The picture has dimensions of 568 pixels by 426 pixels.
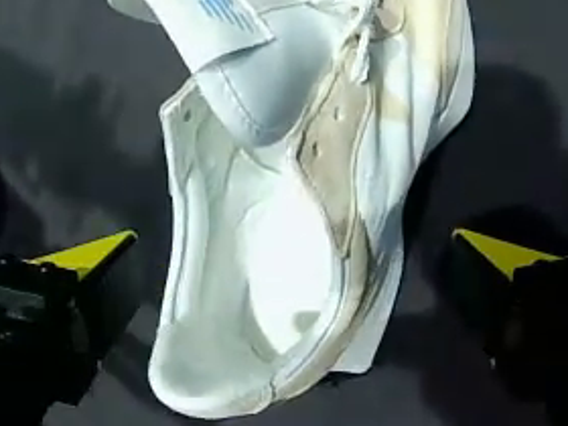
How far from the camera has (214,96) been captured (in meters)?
0.102

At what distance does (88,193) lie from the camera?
1.130ft

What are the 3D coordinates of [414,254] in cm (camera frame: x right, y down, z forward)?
(7.0, 2.5, 22.8)

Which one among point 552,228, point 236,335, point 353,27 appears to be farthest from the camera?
point 552,228

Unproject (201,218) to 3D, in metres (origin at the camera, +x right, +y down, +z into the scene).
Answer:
(-0.033, 0.003, 0.175)

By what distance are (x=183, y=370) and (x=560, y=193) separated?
194 mm

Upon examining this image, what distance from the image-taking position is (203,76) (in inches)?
3.89

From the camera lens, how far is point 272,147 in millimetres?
121

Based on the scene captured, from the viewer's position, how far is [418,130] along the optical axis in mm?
170

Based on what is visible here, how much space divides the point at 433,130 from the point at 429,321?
10.5cm

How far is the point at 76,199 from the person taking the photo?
1.157 feet

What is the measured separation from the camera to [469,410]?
0.212 metres

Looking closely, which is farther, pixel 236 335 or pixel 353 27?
pixel 236 335

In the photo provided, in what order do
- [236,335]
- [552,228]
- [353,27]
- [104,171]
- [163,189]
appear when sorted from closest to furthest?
[353,27], [236,335], [552,228], [163,189], [104,171]

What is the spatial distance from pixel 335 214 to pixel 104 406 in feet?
1.037

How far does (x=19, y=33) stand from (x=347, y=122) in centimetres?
48.7

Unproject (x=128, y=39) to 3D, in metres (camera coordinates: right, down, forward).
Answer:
(-0.135, -0.142, 0.330)

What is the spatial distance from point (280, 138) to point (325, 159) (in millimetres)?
22

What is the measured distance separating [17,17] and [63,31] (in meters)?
0.139

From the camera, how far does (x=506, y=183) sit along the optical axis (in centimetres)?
20.5

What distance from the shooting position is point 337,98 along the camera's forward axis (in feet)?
0.453

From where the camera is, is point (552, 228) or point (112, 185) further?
point (112, 185)
